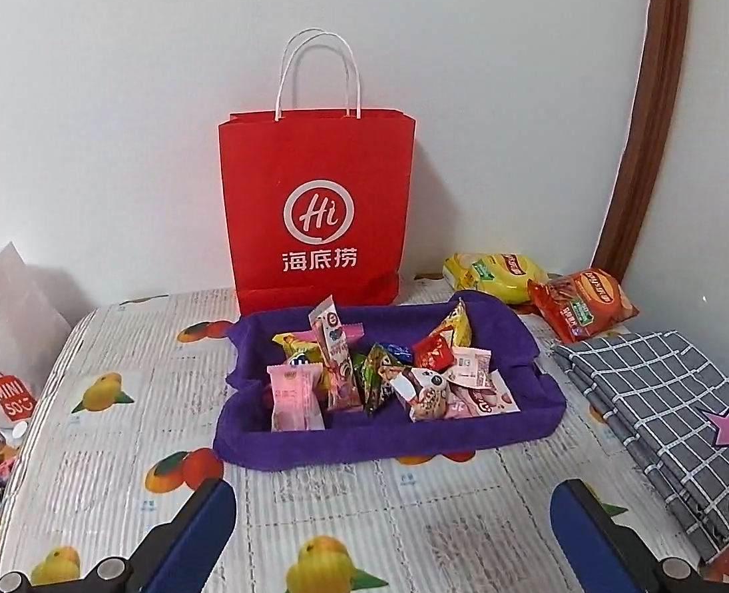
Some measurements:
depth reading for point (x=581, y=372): 44.4 cm
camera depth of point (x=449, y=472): 34.7 cm
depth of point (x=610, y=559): 6.2 cm
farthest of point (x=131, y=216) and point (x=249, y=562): point (x=131, y=216)
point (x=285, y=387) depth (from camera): 37.2 cm
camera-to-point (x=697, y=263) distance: 53.5 cm
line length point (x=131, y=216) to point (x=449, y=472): 54.9 cm
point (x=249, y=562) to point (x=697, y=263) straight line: 77.0 cm
